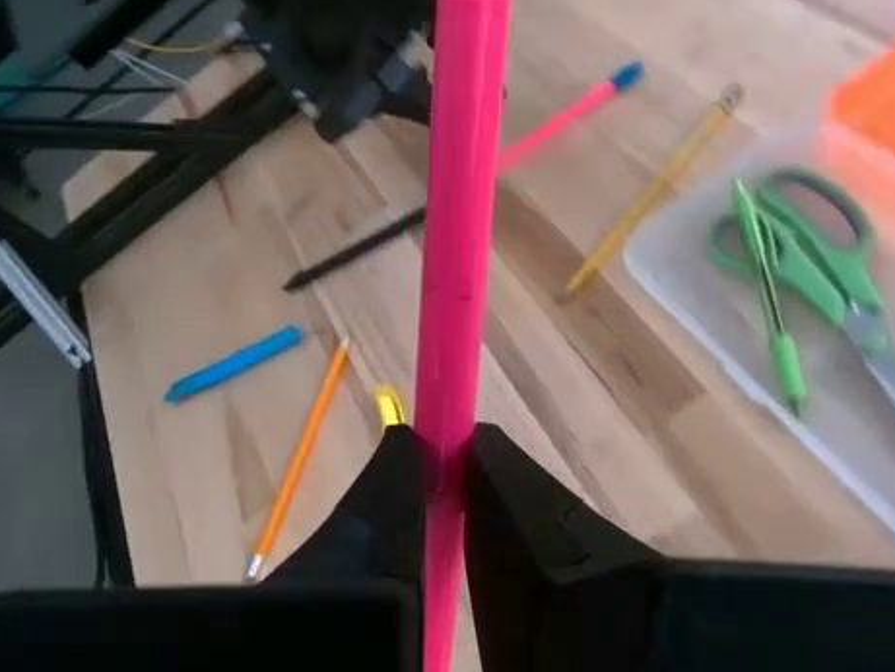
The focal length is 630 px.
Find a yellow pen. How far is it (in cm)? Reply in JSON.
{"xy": [657, 193], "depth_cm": 41.5}
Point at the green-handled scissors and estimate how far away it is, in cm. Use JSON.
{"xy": [820, 268], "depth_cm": 34.1}
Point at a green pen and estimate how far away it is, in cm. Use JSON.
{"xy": [760, 241], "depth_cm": 35.2}
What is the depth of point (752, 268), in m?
0.355
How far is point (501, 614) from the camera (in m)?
0.073
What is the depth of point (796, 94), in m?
0.401
